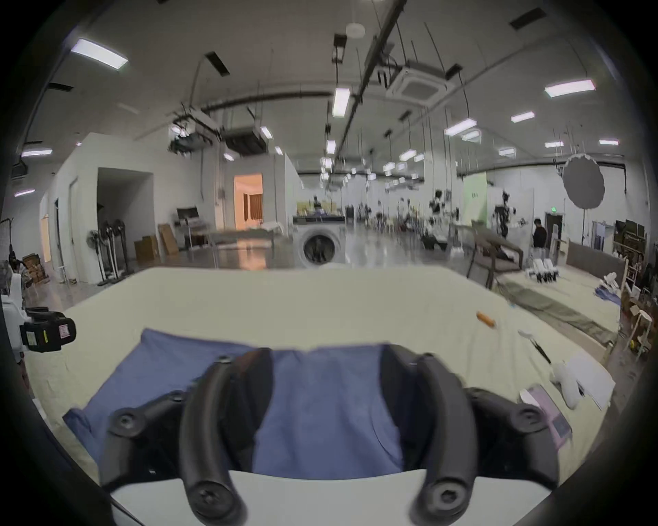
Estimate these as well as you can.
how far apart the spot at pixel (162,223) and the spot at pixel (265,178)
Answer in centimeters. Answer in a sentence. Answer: The straight-line distance between the spot at pixel (162,223) and the spot at pixel (265,178) is 383.7 cm.
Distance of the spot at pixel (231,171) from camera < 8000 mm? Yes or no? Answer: yes
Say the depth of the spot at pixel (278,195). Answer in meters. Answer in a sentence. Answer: In this image, the depth of the spot at pixel (278,195) is roughly 6.594 m.
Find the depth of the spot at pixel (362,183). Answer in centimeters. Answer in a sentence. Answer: Seen from the camera, the spot at pixel (362,183) lies at a depth of 793.9 cm.
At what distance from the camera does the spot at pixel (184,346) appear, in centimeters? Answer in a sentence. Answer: The range from the camera to the spot at pixel (184,346) is 38.0 cm.
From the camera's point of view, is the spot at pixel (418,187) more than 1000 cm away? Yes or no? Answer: no
